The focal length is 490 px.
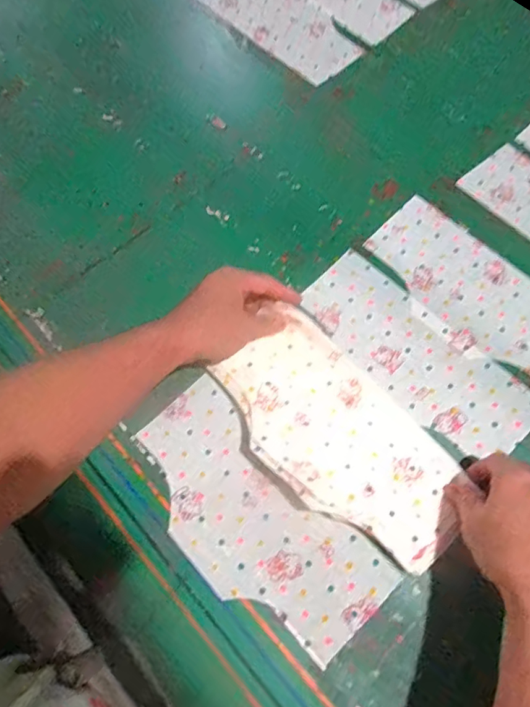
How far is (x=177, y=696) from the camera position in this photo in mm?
446

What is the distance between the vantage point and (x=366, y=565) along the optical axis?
0.474 metres

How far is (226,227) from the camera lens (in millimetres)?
624

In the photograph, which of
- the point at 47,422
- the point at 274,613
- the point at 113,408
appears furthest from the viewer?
the point at 274,613

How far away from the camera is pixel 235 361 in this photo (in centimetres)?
53.1

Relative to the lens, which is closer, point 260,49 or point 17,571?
point 17,571

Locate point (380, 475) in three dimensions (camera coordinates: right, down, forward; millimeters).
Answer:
(114, 120, 487)

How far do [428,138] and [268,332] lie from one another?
37.9cm

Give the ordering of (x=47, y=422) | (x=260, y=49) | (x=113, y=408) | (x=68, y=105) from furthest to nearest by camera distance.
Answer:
(x=260, y=49) → (x=68, y=105) → (x=113, y=408) → (x=47, y=422)

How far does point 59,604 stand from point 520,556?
0.405 meters

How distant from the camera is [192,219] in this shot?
2.055 feet

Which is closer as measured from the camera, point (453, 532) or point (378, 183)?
point (453, 532)

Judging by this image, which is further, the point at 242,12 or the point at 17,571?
the point at 242,12

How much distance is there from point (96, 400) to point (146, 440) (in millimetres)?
136

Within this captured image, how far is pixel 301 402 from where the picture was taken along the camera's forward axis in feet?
1.691

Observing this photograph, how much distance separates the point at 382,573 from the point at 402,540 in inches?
1.54

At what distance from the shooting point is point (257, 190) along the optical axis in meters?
0.646

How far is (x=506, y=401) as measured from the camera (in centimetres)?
53.2

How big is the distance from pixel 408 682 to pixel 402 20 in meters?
0.899

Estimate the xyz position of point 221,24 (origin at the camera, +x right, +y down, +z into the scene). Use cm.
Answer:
(-7.1, -53.6, 77.7)

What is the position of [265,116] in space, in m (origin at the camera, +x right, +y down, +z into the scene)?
(0.001, -0.344, 0.698)

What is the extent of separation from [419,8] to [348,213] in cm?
44.0

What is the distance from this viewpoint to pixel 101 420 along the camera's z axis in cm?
40.2
